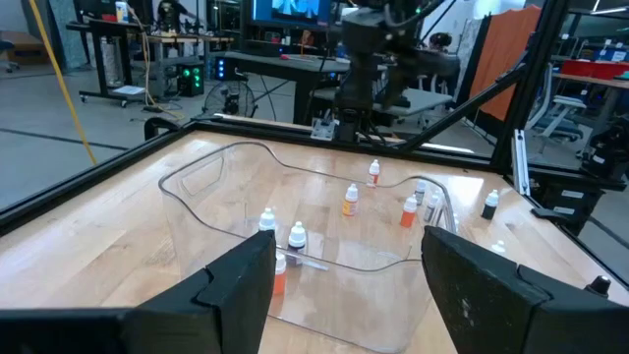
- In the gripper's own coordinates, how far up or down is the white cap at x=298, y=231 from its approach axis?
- You'd move 11.8 centimetres down.
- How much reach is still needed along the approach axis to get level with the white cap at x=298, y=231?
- 21.5 centimetres in the pointing direction.
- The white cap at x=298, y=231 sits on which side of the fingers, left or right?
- Left for the white cap at x=298, y=231.
